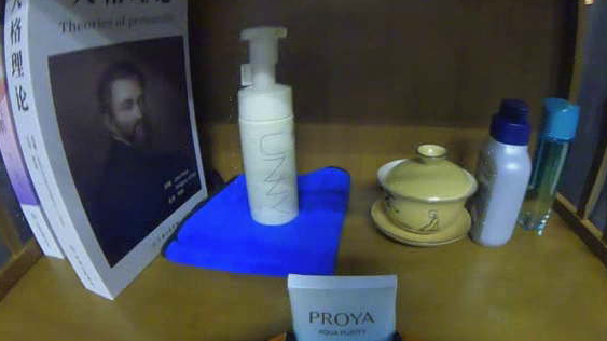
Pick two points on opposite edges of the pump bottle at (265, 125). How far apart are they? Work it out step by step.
Actual size ≈ 4.2 cm
Edge pixels: (240, 127), (294, 124)
Apparent size = sqrt((294 - 240)^2 + (127 - 124)^2) = 54 px
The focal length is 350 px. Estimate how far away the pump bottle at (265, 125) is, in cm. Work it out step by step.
Depth = focal length * actual size / apparent size = 350 * 4.2 / 54 = 27.2 cm
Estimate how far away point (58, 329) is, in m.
0.173
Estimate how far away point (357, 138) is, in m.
0.379
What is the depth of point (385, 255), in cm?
28.2
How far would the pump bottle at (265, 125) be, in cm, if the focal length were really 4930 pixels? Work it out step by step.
Depth = focal length * actual size / apparent size = 4930 * 4.2 / 54 = 383.4 cm
